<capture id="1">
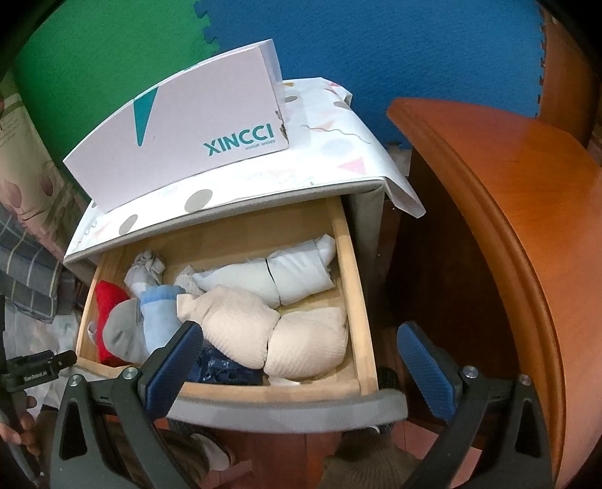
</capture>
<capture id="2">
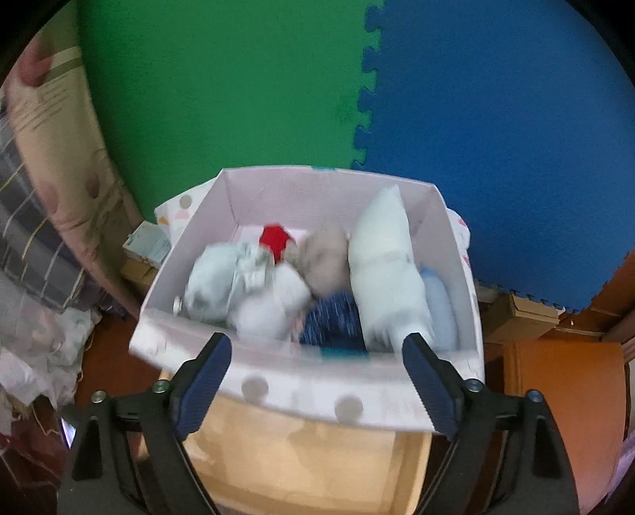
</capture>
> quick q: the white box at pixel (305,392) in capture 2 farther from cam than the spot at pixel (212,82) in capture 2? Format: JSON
{"answer": false}
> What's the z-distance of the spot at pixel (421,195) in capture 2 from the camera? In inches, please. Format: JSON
{"answer_in": 11.3}
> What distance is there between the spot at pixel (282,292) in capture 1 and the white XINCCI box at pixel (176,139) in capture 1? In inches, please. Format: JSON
{"answer_in": 7.8}
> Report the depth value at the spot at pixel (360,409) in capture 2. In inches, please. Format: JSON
{"answer_in": 9.3}
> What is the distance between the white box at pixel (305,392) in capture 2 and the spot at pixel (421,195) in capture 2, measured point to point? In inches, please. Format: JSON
{"answer_in": 10.8}
